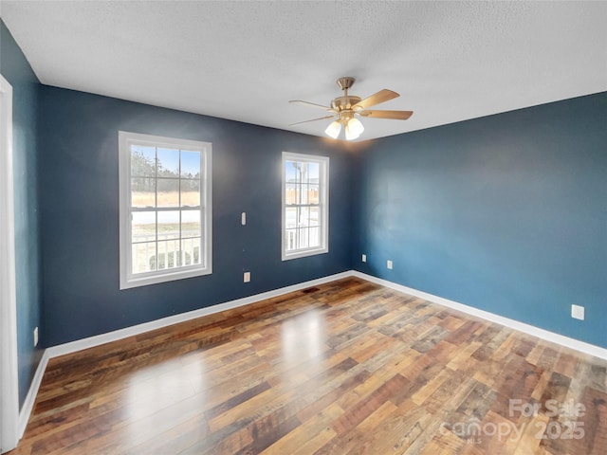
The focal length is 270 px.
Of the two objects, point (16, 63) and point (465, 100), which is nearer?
point (16, 63)

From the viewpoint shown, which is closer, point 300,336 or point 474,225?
point 300,336

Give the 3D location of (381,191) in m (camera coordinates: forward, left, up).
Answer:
(4.54, -1.29, 0.60)

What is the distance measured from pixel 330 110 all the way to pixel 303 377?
2.23 meters

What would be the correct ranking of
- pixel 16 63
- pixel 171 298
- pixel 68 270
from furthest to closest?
pixel 171 298 > pixel 68 270 > pixel 16 63

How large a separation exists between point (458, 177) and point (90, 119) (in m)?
4.17

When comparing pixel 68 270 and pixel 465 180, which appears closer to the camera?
pixel 68 270

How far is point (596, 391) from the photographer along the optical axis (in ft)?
6.89

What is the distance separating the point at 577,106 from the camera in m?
2.64

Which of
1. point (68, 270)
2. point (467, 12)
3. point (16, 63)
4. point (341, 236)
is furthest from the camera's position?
point (341, 236)

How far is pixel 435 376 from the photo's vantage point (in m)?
2.28

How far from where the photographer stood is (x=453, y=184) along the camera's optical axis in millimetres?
3625

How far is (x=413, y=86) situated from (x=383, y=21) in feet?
3.39

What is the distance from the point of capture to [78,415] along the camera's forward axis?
6.04 feet

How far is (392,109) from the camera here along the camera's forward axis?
300 cm

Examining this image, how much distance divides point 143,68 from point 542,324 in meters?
4.50

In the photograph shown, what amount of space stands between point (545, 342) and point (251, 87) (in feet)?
12.7

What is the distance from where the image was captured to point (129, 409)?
191cm

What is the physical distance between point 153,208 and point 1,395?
6.19 ft

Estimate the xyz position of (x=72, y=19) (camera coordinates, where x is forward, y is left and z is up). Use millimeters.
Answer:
(1542, 1299, 1171)

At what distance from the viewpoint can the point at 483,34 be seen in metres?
1.64

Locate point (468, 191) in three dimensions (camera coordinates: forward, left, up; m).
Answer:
(3.49, -2.09, 0.45)

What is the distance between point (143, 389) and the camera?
2.11 meters
